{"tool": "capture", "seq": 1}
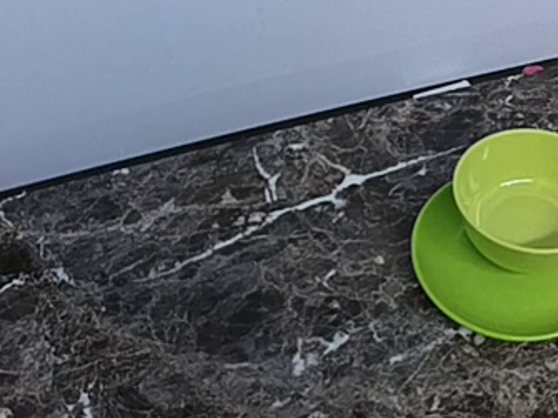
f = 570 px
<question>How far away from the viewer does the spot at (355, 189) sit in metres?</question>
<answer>0.46m.</answer>
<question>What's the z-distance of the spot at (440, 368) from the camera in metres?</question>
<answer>0.35m.</answer>
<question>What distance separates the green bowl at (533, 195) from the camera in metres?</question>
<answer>0.40m.</answer>
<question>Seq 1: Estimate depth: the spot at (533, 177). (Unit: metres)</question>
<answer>0.40m.</answer>
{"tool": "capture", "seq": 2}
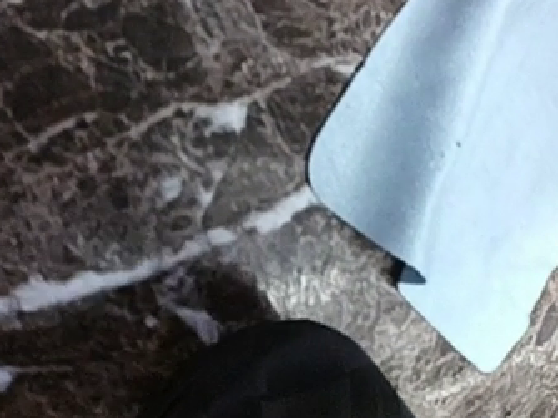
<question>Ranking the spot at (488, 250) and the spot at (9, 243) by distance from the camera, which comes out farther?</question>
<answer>The spot at (488, 250).</answer>
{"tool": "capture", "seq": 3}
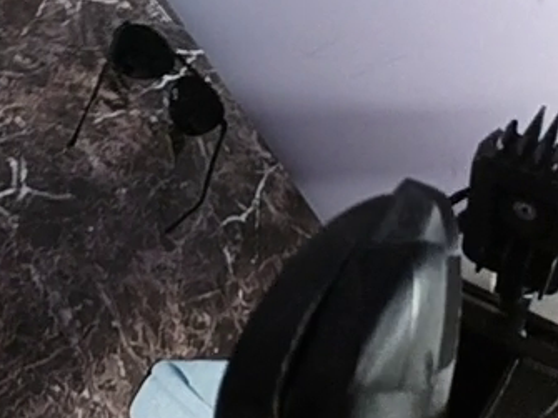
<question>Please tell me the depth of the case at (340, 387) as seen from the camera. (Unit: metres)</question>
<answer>0.07m.</answer>
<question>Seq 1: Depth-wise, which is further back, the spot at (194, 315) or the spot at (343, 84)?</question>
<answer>The spot at (343, 84).</answer>
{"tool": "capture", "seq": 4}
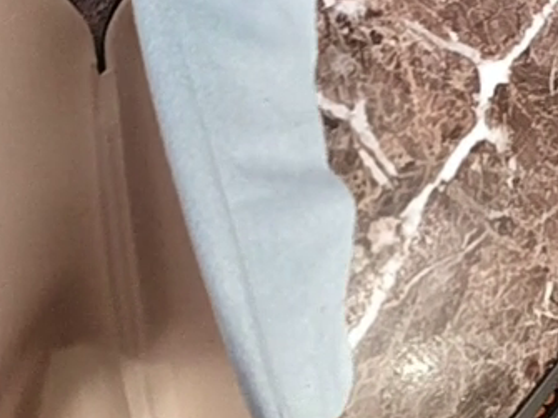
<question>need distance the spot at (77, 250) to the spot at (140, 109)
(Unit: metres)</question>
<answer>0.05m.</answer>
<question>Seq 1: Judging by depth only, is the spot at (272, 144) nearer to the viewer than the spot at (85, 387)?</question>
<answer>No.</answer>
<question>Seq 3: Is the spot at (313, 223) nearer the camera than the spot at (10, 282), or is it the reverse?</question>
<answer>The spot at (10, 282).</answer>
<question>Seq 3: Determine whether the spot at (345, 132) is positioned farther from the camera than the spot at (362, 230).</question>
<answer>Yes.</answer>
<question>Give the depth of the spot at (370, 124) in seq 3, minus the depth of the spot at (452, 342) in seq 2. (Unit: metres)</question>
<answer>0.57m.</answer>
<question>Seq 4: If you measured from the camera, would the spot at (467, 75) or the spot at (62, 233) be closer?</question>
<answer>The spot at (62, 233).</answer>
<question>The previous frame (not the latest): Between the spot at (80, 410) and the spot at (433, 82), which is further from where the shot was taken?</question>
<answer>The spot at (433, 82).</answer>
